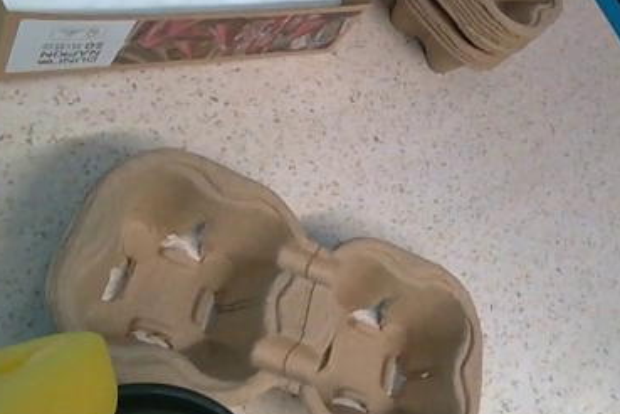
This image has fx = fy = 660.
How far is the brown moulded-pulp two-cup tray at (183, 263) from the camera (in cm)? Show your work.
Actual size ≈ 21.1 cm
Edges: (71, 227), (475, 413)
Size in the image = √((475 - 71)² + (413 - 227)²) = 445 px
Depth = focal length · actual size / size in the image = 660 · 21.1 / 445 = 31.3 cm
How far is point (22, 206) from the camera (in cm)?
29.5
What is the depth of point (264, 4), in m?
0.40
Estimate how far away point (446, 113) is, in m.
0.49
